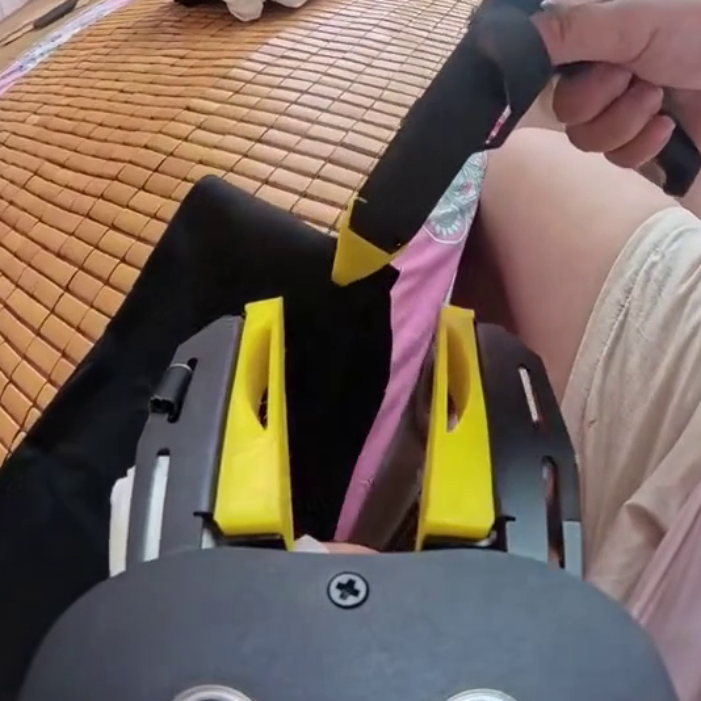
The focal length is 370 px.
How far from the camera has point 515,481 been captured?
70 millimetres

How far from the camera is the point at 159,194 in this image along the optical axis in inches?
13.44

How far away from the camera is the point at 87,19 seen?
1.835ft

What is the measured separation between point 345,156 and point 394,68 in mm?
206

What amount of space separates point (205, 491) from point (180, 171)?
1.289 feet

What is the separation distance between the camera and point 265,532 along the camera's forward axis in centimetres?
6.6

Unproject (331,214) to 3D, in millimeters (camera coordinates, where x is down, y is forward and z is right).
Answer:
(-126, 329, -18)

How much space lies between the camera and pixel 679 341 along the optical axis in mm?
168

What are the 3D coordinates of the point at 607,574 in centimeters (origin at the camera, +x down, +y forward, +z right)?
(12.0, 14.4, 12.8)

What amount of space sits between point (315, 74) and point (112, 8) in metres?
0.789

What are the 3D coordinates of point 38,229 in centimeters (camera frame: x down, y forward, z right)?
(-13.2, 33.7, -38.2)

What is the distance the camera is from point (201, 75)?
16.40 inches

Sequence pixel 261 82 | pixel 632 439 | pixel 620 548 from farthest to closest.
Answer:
pixel 261 82 → pixel 632 439 → pixel 620 548

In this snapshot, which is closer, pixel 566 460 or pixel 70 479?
pixel 566 460

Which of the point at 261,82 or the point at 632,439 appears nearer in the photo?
the point at 632,439

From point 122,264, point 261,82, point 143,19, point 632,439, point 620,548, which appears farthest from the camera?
point 143,19

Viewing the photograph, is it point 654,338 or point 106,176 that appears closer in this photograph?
point 654,338

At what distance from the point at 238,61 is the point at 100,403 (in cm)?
49.9

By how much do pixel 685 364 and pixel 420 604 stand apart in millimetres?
215

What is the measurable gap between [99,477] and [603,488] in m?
0.352

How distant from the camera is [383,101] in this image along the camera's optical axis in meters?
0.388

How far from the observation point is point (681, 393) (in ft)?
0.518

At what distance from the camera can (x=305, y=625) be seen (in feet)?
0.153
